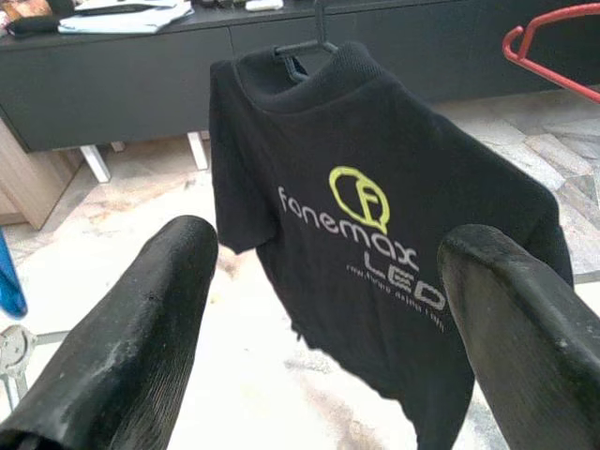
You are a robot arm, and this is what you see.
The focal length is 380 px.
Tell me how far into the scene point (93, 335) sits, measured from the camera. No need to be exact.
6 cm

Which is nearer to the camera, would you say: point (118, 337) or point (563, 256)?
Point (118, 337)

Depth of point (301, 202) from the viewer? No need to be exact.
39 cm

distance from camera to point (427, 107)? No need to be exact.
22 cm

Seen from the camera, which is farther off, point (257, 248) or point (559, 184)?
Point (559, 184)

